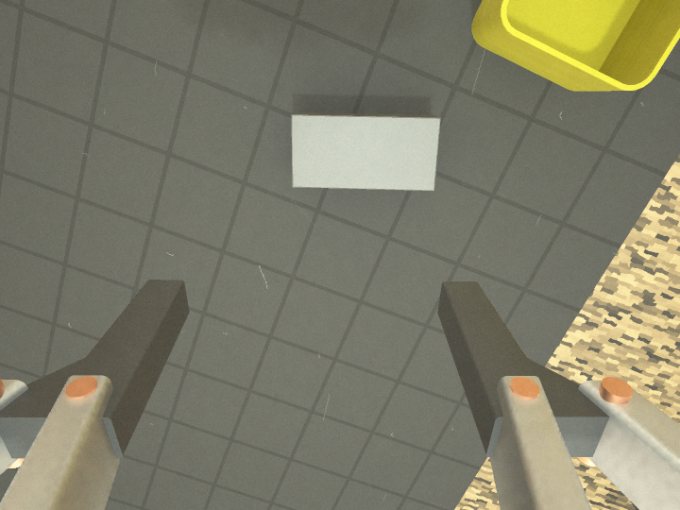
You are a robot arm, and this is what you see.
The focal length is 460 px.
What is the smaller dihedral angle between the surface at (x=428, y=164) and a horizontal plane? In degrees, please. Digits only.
0
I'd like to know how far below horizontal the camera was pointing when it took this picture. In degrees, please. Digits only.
70
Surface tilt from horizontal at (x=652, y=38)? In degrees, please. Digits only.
90
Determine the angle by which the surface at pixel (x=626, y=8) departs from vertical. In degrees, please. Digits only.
90
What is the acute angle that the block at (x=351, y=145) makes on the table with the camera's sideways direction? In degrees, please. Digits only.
1
